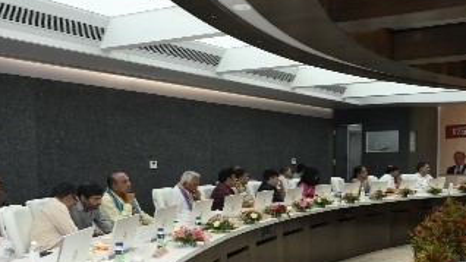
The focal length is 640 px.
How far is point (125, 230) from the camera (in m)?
4.395
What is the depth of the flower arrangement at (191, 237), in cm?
482.0
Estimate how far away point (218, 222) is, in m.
5.691
